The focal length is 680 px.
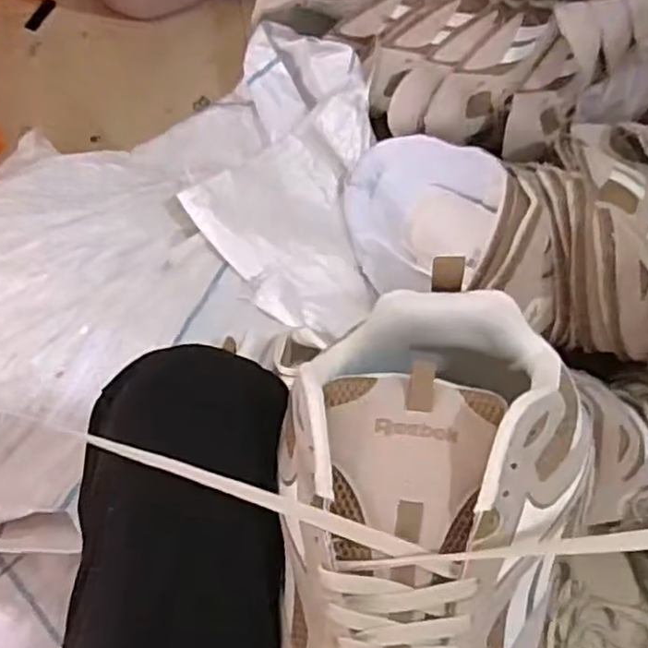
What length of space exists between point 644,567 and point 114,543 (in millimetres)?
587

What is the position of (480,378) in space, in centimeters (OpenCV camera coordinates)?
(8.9, 3.4, 39.6)

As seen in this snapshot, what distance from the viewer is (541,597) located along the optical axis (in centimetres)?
31.8

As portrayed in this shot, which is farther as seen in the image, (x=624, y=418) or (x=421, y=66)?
(x=421, y=66)

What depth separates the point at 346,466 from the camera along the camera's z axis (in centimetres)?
30.0

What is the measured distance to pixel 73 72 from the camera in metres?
0.981

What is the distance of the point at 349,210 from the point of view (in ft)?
2.755

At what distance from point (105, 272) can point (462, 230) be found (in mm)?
378

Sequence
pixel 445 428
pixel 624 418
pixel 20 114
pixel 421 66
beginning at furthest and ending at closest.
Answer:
pixel 20 114 → pixel 421 66 → pixel 624 418 → pixel 445 428

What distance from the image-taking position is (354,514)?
0.295m

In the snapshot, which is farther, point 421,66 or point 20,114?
point 20,114

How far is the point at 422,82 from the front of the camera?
2.621ft

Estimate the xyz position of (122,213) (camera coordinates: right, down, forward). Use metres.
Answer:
(-0.222, -0.115, 0.760)

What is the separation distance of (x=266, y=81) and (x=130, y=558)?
686 millimetres

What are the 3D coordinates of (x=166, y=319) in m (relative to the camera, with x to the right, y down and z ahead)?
(-0.164, 0.000, 0.706)

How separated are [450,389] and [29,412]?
0.456 metres

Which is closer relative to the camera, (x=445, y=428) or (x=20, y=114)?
(x=445, y=428)

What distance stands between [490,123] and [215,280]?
1.169 ft

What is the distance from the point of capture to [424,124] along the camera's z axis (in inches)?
31.90

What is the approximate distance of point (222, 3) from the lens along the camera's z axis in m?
0.974

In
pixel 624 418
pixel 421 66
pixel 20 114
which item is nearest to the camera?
pixel 624 418

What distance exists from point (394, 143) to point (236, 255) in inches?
8.52

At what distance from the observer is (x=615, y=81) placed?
770mm
